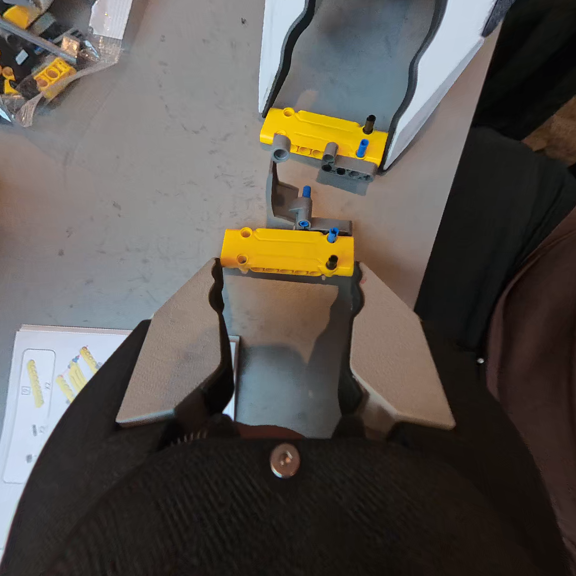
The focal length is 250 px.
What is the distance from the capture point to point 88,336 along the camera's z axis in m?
0.146

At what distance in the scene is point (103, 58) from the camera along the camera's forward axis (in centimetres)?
15.2

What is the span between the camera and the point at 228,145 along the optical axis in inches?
6.17

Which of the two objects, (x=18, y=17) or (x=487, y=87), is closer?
(x=18, y=17)

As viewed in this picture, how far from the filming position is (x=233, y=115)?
158 mm

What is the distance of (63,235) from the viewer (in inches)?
5.91

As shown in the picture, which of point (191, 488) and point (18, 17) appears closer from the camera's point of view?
point (191, 488)

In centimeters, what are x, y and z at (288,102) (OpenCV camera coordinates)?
(0.0, -11.9, 16.0)

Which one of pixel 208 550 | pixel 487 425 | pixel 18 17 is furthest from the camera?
pixel 18 17

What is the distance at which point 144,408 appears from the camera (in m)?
0.063

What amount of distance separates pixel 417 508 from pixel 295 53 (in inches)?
8.88

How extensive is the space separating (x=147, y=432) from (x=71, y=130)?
0.628 feet

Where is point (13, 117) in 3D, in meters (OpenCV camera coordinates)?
(-0.166, -0.103, 0.150)

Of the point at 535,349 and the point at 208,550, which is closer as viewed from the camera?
the point at 208,550

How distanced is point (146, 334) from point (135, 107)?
15.6 cm

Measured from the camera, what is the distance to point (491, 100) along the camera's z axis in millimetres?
560

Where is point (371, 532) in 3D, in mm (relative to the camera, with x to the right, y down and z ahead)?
(14, 40, 42)

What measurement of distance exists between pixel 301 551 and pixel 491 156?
34.2 centimetres

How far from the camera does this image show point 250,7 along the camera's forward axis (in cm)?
16.2

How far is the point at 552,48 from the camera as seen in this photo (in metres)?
0.464

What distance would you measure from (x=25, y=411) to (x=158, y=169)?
159 millimetres

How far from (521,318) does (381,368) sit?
236 mm

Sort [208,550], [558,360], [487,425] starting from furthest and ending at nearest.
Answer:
1. [558,360]
2. [487,425]
3. [208,550]
